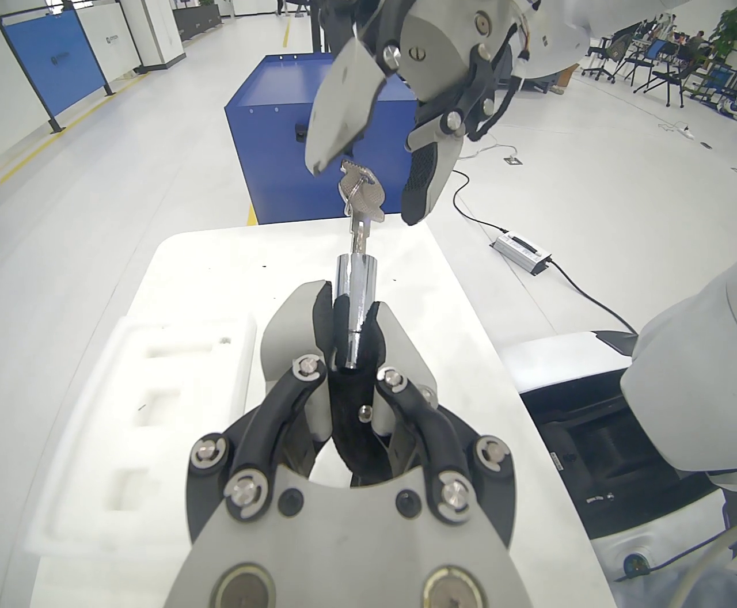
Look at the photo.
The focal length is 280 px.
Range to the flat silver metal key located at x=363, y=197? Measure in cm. 13 centimeters.
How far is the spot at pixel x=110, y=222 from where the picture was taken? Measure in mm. 1652 millimeters.
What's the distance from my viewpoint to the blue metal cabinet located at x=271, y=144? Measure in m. 0.57 meters.
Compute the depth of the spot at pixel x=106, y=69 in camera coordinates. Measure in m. 3.52 meters.
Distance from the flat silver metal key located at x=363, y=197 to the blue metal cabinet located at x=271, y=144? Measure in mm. 555 millimeters.
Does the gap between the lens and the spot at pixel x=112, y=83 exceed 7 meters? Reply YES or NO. NO.
